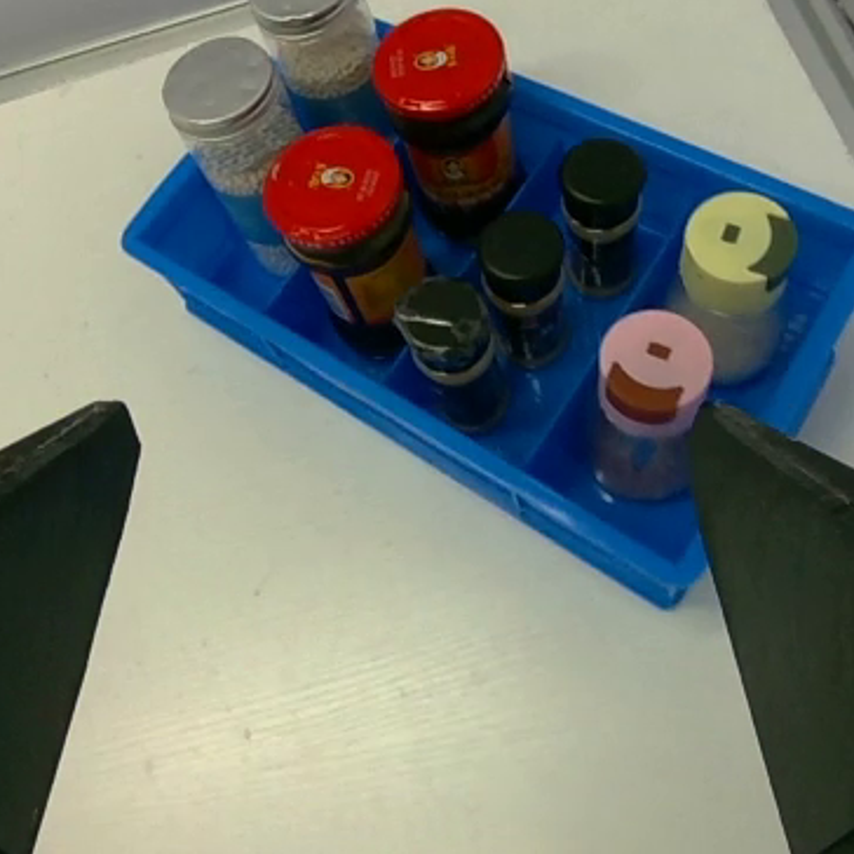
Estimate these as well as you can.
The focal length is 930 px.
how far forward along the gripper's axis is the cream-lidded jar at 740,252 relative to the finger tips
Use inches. 7.7
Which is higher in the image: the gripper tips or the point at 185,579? the gripper tips
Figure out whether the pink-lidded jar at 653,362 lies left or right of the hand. right
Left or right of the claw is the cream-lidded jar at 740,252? right
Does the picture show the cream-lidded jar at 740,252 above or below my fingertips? above
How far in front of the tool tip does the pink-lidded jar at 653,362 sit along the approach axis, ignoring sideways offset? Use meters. 0.148
